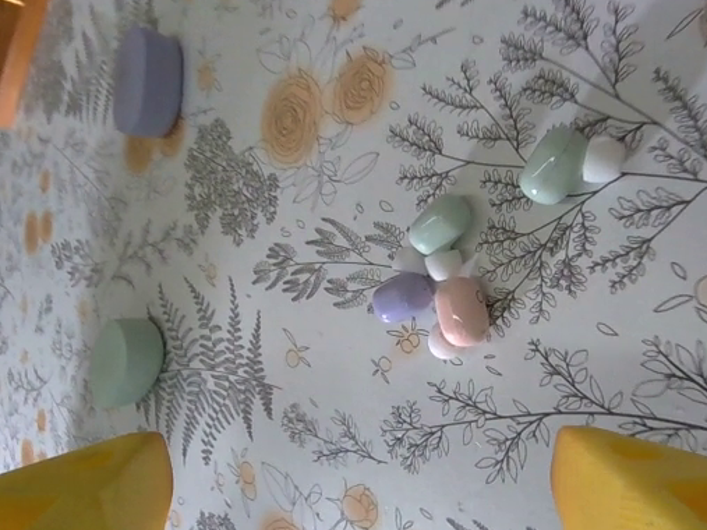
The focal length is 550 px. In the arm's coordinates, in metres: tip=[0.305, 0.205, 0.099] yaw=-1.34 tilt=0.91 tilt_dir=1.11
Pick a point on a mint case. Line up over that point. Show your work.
Mint case: at (128, 361)
Going straight down, the gripper lands at: (570, 390)
Error right in the image ≈ -0.230 m
Error up in the image ≈ -0.005 m (measured in the arm's xy plane; from this camera angle, the point appears above the landing spot)
Image right, in the arm's axes = (cos(yaw), sin(yaw)) = (cos(-1.34), sin(-1.34)) = (0.229, -0.973)
Image up, in the arm's axes = (-sin(yaw), cos(yaw)) = (0.973, 0.229)
Move = error right · image right + error up · image up = -0.230 · (0.229, -0.973) + (-0.005) · (0.973, 0.229) = (-0.058, 0.223) m
New position = tip + move = (0.305, 0.205) + (-0.058, 0.223) = (0.247, 0.428) m
Length of the move = √((-0.058)² + 0.223²) = 0.230 m
Lined up to begin with (within 0.02 m)? 0.230 ≥ 0.02, so no
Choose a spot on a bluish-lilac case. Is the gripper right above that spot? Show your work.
Bluish-lilac case: at (147, 80)
Going straight down, the gripper lands at: (570, 390)
Error right in the image ≈ -0.204 m
Error up in the image ≈ 0.143 m
Image right, in the arm's axes = (cos(yaw), sin(yaw)) = (cos(-1.34), sin(-1.34)) = (0.229, -0.973)
Image up, in the arm's axes = (-sin(yaw), cos(yaw)) = (0.973, 0.229)
Move = error right · image right + error up · image up = -0.204 · (0.229, -0.973) + 0.143 · (0.973, 0.229) = (0.092, 0.231) m
New position = tip + move = (0.305, 0.205) + (0.092, 0.231) = (0.397, 0.436) m
Length of the move = √(0.092² + 0.231²) = 0.249 m
Lined up (within 0.02 m)? 0.249 ≥ 0.02, so no
